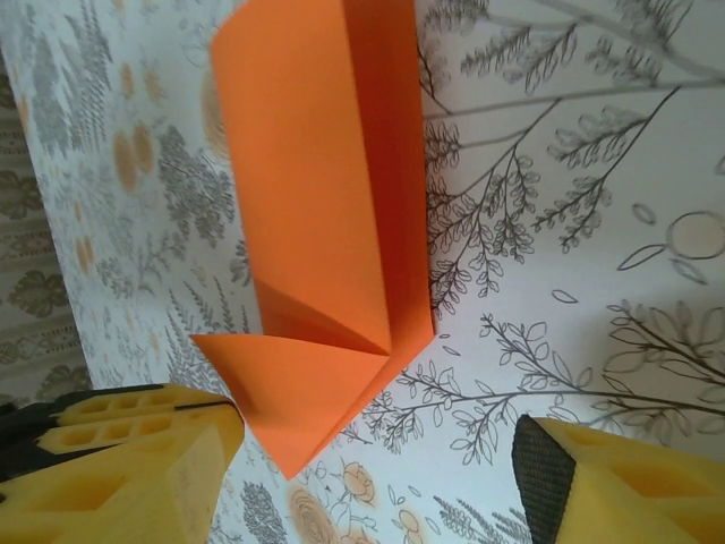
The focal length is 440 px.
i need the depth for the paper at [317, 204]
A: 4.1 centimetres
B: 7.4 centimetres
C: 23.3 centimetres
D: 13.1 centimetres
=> D
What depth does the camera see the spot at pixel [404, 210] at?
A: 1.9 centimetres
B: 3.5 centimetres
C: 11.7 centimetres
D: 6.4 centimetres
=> C
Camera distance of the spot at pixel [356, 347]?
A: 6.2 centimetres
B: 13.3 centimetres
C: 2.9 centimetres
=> B
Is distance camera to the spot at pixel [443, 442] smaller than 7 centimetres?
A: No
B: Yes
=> A
